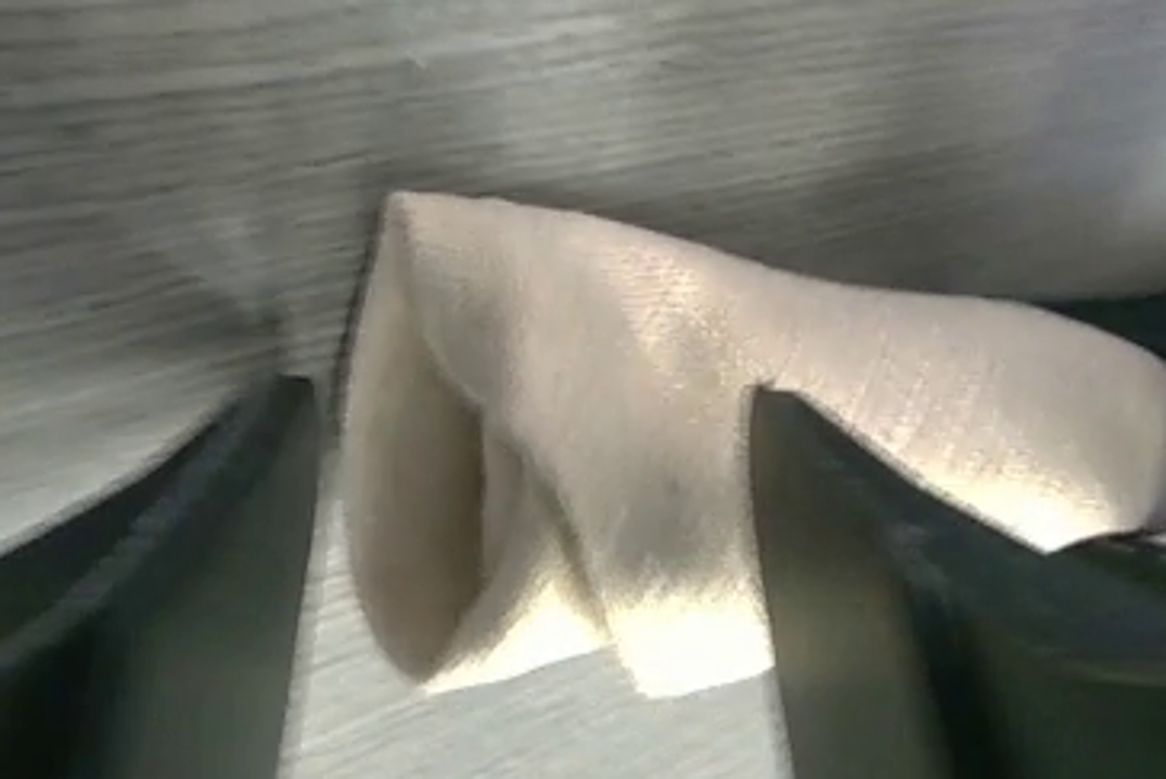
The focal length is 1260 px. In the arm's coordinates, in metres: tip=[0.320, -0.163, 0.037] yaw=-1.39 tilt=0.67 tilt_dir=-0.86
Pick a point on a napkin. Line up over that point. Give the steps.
Napkin: pixel (591, 437)
Where the gripper would land: (529, 402)
Offset right in the picture ≈ 0.006 m
Offset up in the picture ≈ -0.005 m
Picture right, in the arm's axes = (cos(yaw), sin(yaw)) = (cos(-1.39), sin(-1.39)) = (0.180, -0.984)
Picture up, in the arm's axes = (-sin(yaw), cos(yaw)) = (0.984, 0.180)
Move = offset right × picture right + offset up × picture up = 0.006 × (0.180, -0.984) + (-0.005) × (0.984, 0.180) = (-0.004, -0.007) m
Goal = tip + move = (0.320, -0.163) + (-0.004, -0.007) = (0.316, -0.170) m
Distance to move = √((-0.004)² + (-0.007)²) = 0.008 m
Lined up to begin with (within 0.02 m)? 0.008 < 0.02, so yes
